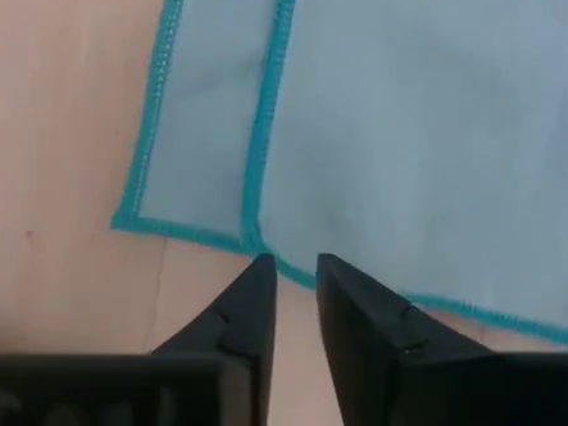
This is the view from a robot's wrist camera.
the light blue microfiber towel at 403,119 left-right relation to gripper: right
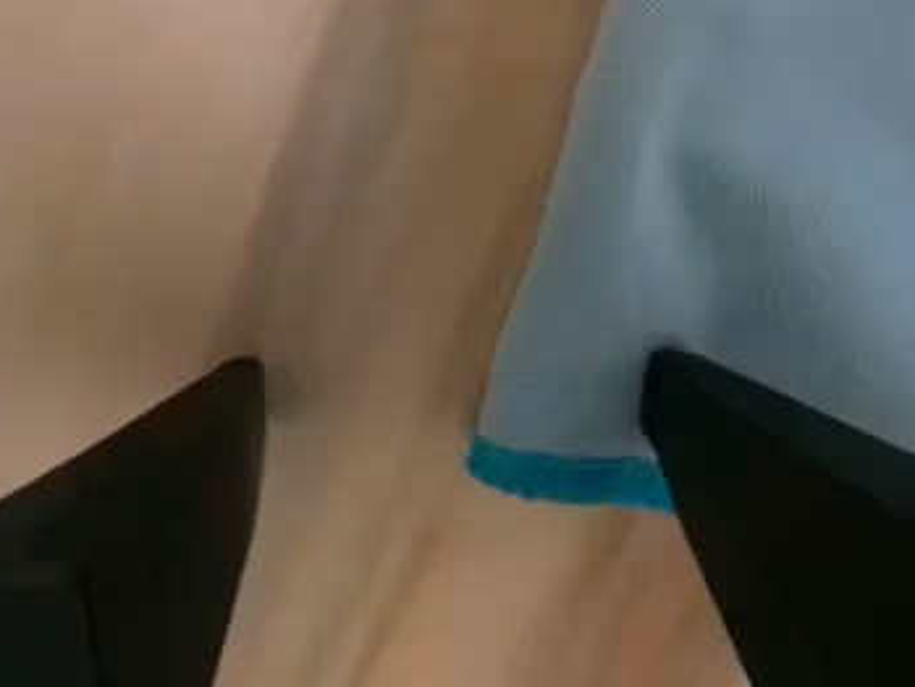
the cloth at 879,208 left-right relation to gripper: right
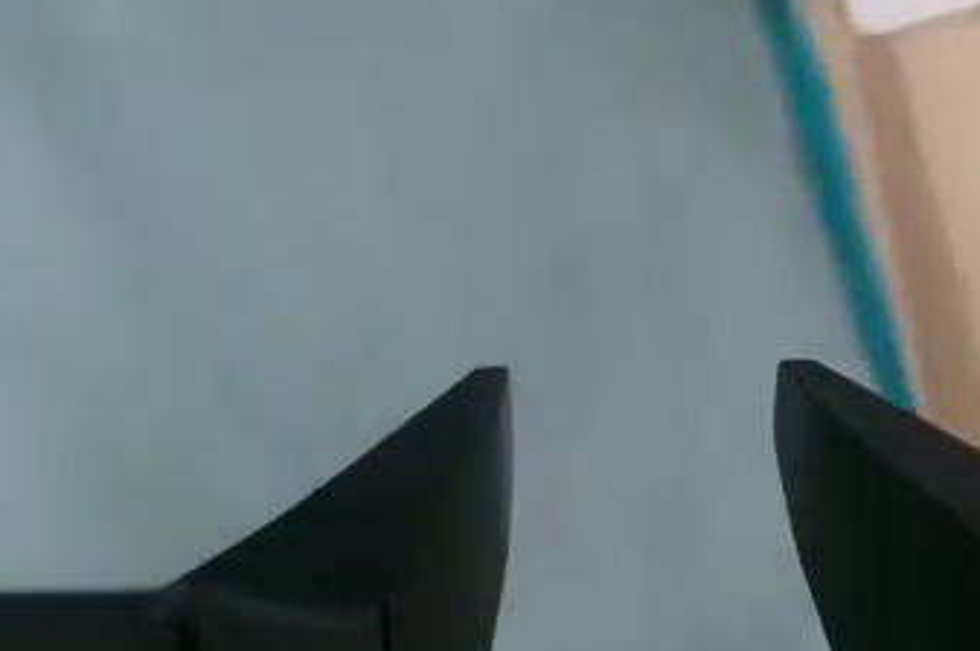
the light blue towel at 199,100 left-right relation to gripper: left
